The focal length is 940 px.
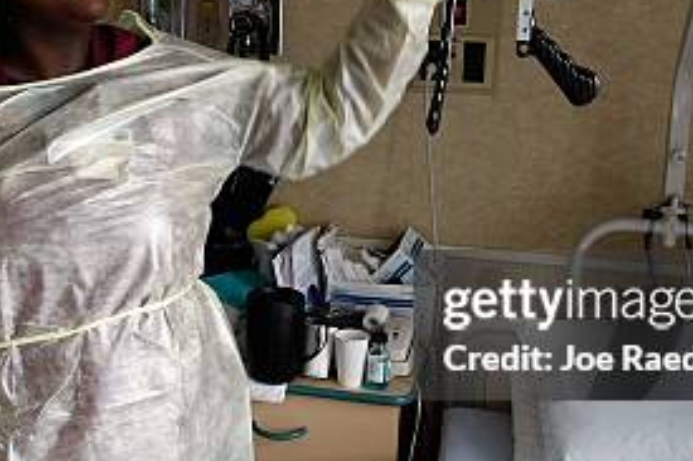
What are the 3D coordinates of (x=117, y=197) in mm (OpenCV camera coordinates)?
(-306, -44, 1231)

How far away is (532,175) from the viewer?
218 cm

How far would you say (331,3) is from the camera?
7.14 feet

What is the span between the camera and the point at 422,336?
2095mm

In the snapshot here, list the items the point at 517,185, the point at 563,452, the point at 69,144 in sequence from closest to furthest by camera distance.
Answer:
the point at 69,144 → the point at 563,452 → the point at 517,185

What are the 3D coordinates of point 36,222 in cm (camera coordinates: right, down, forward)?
(-41, -1, 121)

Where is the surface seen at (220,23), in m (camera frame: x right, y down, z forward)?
(-0.30, -0.50, 2.21)

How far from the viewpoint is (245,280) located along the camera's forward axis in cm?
203

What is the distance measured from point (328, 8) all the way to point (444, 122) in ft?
1.25

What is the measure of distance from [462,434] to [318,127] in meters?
0.90

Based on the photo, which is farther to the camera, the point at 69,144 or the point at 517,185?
the point at 517,185

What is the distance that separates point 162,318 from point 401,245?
959 mm

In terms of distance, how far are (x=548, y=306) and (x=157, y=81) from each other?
4.00 feet

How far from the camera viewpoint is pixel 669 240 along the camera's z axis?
1.94 meters

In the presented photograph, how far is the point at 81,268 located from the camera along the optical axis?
1237 millimetres

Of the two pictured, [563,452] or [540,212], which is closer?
[563,452]

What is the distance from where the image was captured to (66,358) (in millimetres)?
1257

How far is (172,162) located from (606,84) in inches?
46.7

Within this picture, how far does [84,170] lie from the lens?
47.8 inches

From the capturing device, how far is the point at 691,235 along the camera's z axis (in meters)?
2.02

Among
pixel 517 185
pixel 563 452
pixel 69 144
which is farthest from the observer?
pixel 517 185

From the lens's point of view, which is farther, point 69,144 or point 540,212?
point 540,212

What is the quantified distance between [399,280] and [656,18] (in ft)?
2.64
